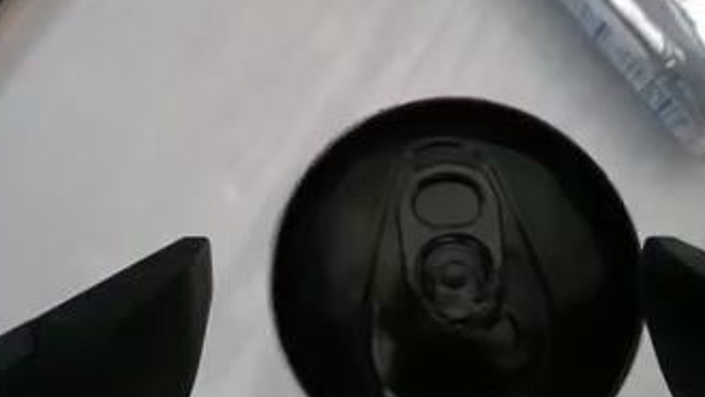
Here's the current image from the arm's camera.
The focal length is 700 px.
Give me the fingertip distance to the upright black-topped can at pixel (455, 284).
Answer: 10 millimeters
